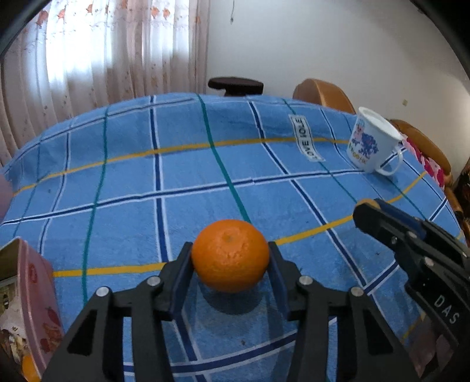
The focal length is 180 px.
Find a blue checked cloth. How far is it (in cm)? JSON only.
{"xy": [191, 167], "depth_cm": 20.9}
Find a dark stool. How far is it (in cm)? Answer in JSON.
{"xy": [235, 85], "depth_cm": 155.7}
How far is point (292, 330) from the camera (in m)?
0.098
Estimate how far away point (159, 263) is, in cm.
12.6
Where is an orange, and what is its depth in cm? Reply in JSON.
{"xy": [231, 255], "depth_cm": 9.3}
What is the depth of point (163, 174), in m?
0.198
